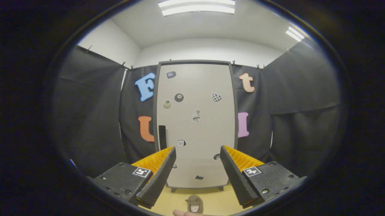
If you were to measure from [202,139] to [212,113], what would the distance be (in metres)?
0.142

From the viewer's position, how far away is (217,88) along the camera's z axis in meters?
0.431

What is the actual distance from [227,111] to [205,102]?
0.109m

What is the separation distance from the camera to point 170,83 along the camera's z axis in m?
0.434

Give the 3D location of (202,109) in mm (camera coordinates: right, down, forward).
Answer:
(29, 2, 421)

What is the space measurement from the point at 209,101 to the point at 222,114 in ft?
0.271

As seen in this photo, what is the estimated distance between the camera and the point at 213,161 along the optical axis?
1.308 feet

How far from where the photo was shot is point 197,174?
39.3 centimetres

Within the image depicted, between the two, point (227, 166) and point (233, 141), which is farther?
point (233, 141)

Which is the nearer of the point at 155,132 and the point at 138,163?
the point at 138,163

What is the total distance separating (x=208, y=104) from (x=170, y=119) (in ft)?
0.605

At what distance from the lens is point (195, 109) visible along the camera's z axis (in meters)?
0.421

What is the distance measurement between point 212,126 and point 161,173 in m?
0.355

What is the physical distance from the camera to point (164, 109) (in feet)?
1.377

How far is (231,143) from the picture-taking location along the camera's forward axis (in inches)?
15.70

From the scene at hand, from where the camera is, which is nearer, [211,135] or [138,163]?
[138,163]

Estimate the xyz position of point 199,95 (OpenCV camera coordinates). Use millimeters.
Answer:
(18, -71, 427)

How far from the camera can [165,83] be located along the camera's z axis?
1.421ft

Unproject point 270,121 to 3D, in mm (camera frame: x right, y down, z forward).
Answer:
(867, 162, 856)

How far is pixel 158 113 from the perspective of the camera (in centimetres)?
41.7

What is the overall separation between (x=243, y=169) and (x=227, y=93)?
402 millimetres
